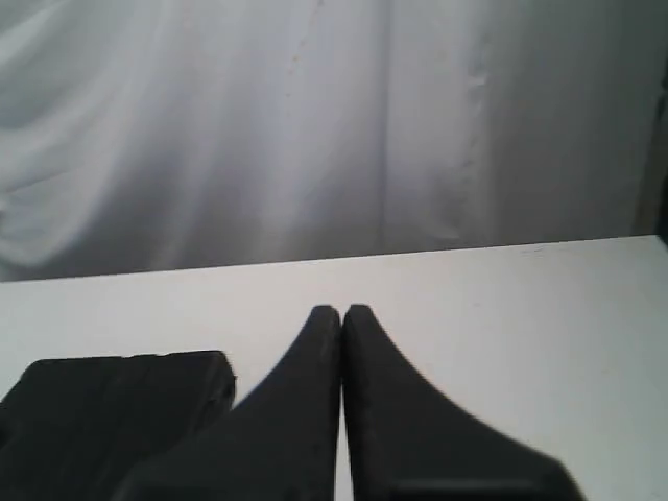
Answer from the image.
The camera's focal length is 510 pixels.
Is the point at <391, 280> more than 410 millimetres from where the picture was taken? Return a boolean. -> true
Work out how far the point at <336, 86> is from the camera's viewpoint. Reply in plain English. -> The camera is 775 millimetres from the point at <336, 86>.
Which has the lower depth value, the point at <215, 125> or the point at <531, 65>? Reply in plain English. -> The point at <531, 65> is closer.
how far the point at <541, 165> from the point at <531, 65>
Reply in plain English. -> Close to 158 millimetres.
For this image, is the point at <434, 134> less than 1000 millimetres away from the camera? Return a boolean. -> true
